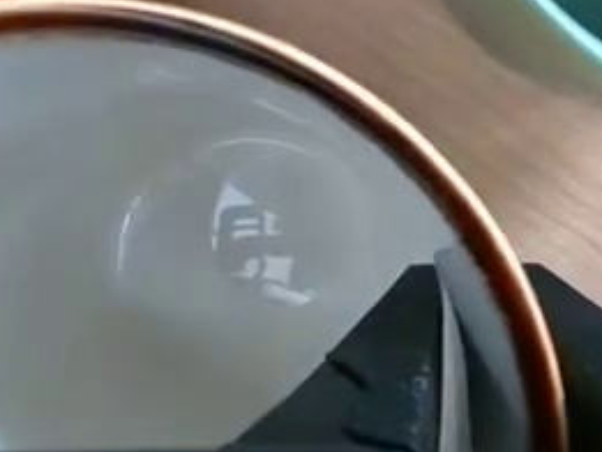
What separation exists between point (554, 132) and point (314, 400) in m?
0.133

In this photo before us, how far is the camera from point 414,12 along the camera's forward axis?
0.582 ft

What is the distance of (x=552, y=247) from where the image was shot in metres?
0.183

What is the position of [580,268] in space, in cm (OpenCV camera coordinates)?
(7.1, 1.1, 18.3)

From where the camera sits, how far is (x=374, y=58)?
7.10 inches

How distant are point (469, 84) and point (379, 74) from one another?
0.073ft

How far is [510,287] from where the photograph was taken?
7.0 cm

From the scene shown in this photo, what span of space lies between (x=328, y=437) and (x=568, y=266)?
0.455 feet

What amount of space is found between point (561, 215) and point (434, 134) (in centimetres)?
3.8

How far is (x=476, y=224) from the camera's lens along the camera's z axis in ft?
0.226

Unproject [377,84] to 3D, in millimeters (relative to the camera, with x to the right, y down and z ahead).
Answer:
(19, -35, 181)

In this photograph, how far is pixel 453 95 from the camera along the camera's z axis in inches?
7.08

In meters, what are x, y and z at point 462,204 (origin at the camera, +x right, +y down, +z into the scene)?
(0.015, -0.002, 0.068)

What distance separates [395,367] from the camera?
73 millimetres

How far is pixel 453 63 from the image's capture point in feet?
0.586

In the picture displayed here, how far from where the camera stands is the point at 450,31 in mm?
177
